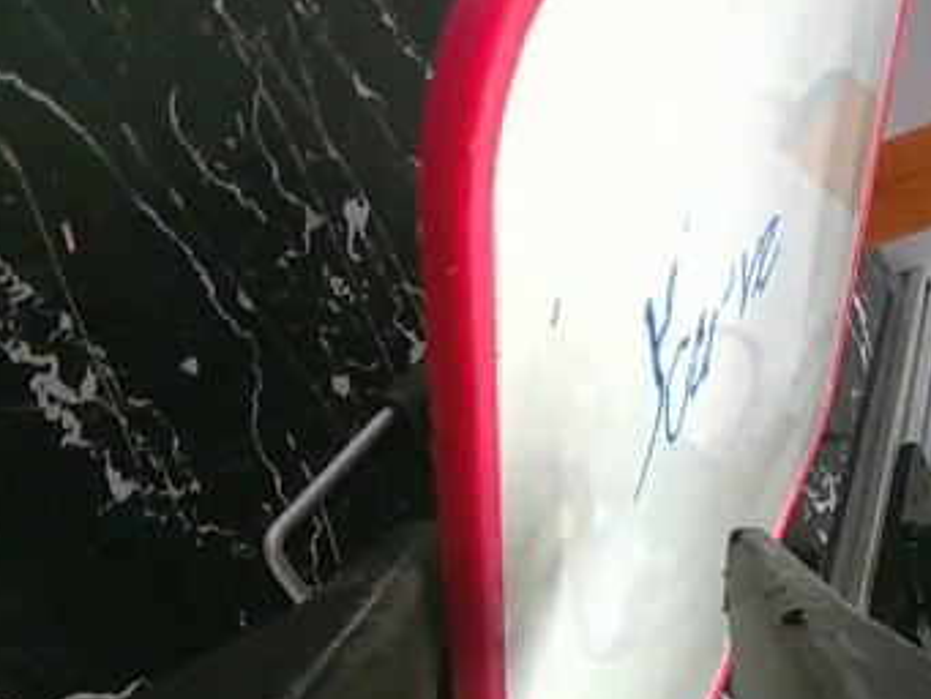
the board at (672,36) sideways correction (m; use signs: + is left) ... -0.012
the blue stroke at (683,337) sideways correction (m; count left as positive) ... -0.018
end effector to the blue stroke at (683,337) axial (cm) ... 5.4
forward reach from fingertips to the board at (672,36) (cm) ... 5.0
